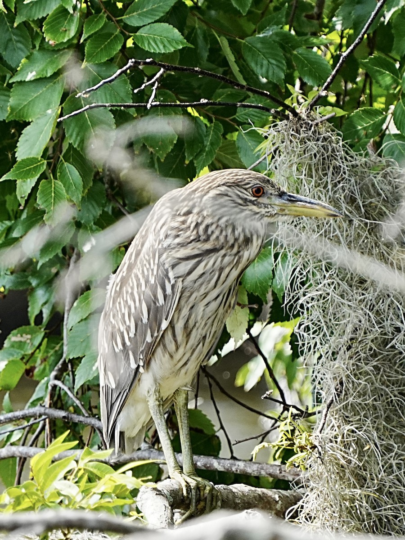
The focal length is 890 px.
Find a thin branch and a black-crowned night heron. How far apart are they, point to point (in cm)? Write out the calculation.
Thin branch: pixel (176, 105), depth: about 104.8 cm
Black-crowned night heron: pixel (182, 304), depth: about 108.2 cm
Gap in the image plane: about 23.5 cm
Depth gap = 108.2 - 104.8 = 3.4 cm
Distance = sqrt(gap in the image plane^2 + depth gap^2) = sqrt(23.5^2 + 3.4^2) = 23.7 cm
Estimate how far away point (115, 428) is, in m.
1.172
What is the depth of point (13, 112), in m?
1.247
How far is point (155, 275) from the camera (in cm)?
108.8
